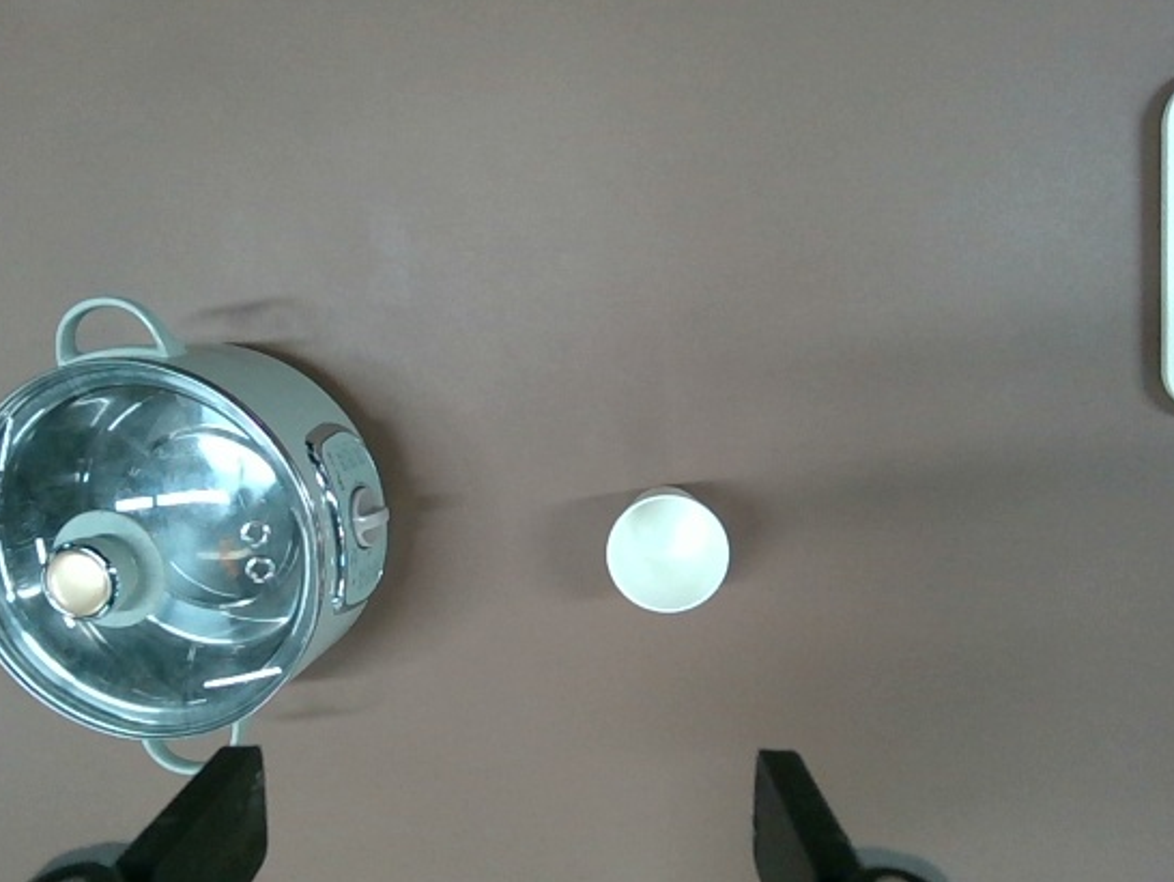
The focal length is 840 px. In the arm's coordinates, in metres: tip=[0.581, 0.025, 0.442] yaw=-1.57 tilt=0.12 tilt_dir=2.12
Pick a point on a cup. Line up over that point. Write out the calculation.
Cup: pixel (667, 553)
Spot straight below the gripper: (610, 472)
Gap right in the image ≈ 0.040 m
Gap up in the image ≈ -0.041 m
Image right, in the arm's axes = (cos(yaw), sin(yaw)) = (cos(-1.57), sin(-1.57)) = (0.001, -1.000)
Image up, in the arm's axes = (-sin(yaw), cos(yaw)) = (1.000, 0.001)
Move = gap right × image right + gap up × image up = 0.040 × (0.001, -1.000) + (-0.041) × (1.000, 0.001) = (-0.041, -0.040) m
New position = tip + move = (0.581, 0.025) + (-0.041, -0.040) = (0.540, -0.015) m
Distance to move = √((-0.041)² + (-0.040)²) = 0.057 m
Lined up before the move (within 0.02 m)? 0.057 ≥ 0.02, so no
